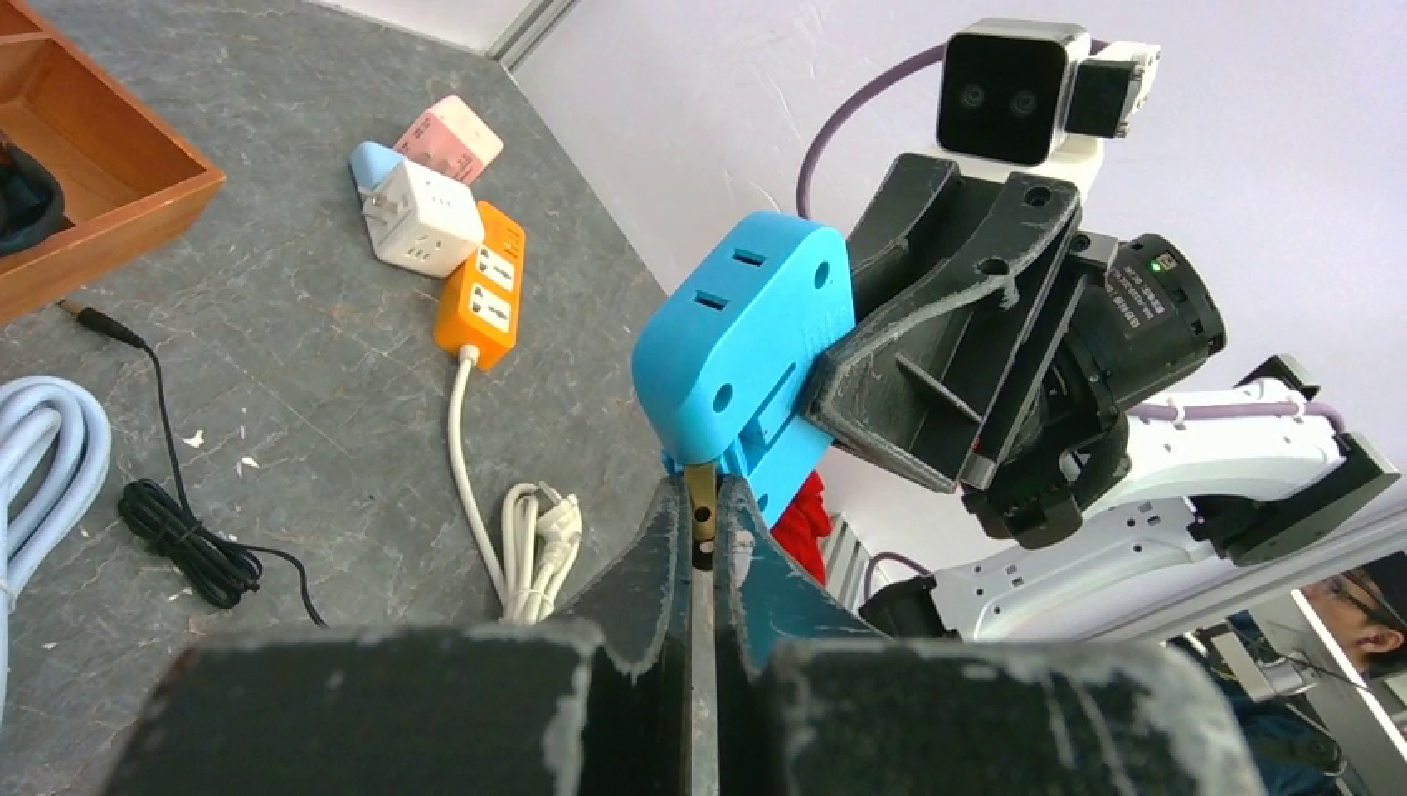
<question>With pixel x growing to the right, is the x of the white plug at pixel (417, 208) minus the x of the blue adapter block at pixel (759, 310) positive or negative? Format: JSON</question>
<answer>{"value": "negative"}</answer>
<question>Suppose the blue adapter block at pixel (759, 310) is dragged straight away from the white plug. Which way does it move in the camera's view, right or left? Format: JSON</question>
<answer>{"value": "right"}</answer>
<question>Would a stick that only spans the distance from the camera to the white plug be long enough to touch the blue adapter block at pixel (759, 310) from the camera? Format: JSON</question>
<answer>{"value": "yes"}</answer>
